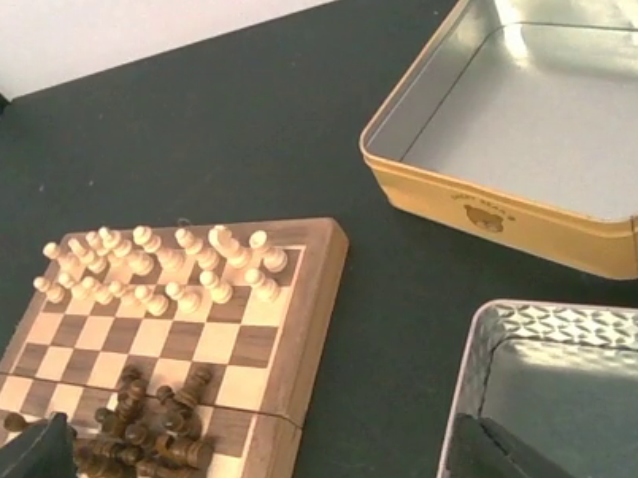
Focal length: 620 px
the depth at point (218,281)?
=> About 43.0 cm
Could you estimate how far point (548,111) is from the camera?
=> About 44.3 cm
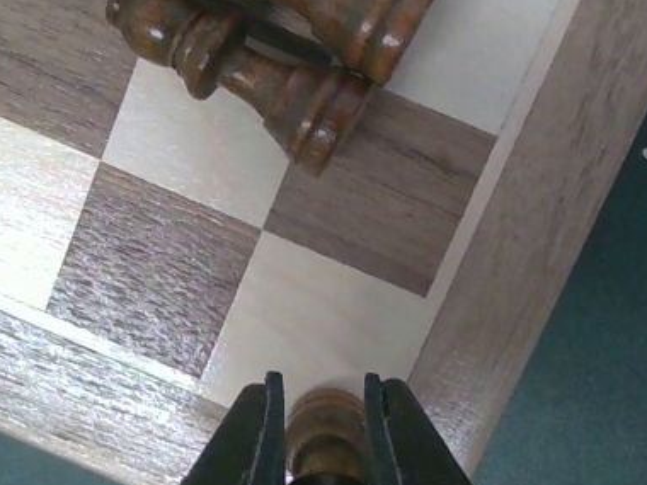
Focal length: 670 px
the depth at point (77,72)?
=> About 11.1 cm
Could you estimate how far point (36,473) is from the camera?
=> About 15.4 cm
